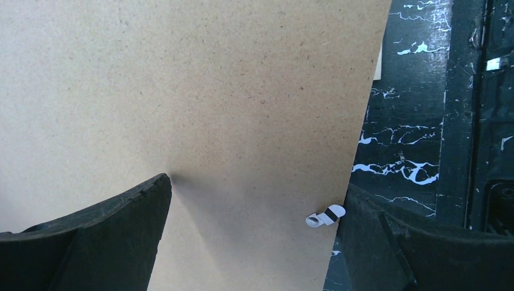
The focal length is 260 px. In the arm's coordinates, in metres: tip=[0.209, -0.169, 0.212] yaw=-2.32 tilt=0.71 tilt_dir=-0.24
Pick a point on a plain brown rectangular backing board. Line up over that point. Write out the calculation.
Plain brown rectangular backing board: pixel (209, 91)
Going straight down, the gripper lands at: (248, 179)
Error right in the image ≈ -0.007 m
Error up in the image ≈ 0.051 m
Image right, in the arm's axes = (cos(yaw), sin(yaw)) = (cos(-2.32), sin(-2.32)) = (-0.681, -0.732)
Image up, in the arm's axes = (-sin(yaw), cos(yaw)) = (0.732, -0.681)
Move = error right * image right + error up * image up = -0.007 * (-0.681, -0.732) + 0.051 * (0.732, -0.681) = (0.042, -0.030) m
Goal = tip + move = (0.209, -0.169) + (0.042, -0.030) = (0.251, -0.199) m
Distance to move = sqrt(0.042^2 + (-0.030)^2) = 0.052 m
Lined up already (within 0.02 m)? 0.052 >= 0.02, so no
